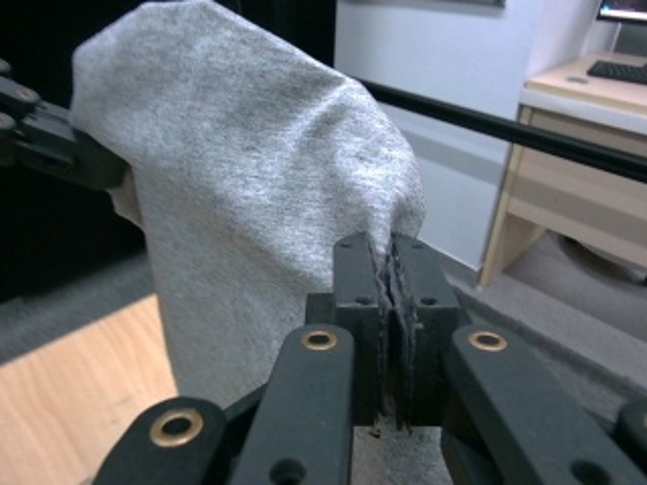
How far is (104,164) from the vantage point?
196 millimetres

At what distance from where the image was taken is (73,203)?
4.824ft

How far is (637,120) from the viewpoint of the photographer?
101.1 centimetres

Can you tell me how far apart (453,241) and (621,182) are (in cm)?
57.4

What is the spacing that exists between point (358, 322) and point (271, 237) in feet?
0.169

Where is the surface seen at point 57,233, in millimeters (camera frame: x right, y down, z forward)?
(-875, -30, 1476)

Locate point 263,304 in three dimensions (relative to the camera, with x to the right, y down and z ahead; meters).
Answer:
(-0.019, 0.020, 0.144)

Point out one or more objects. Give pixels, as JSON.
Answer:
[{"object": "beanie", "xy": [247, 172]}]

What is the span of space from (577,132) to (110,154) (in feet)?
4.075

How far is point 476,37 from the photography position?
4.021ft

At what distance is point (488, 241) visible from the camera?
148.2 cm

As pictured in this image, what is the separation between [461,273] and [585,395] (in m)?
0.560

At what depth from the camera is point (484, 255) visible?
59.46 inches

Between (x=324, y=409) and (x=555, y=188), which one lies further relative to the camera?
(x=555, y=188)

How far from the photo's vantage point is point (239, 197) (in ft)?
0.426

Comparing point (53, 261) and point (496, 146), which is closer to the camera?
point (496, 146)

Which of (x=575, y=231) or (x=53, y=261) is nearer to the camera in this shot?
(x=575, y=231)

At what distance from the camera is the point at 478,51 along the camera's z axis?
4.059ft
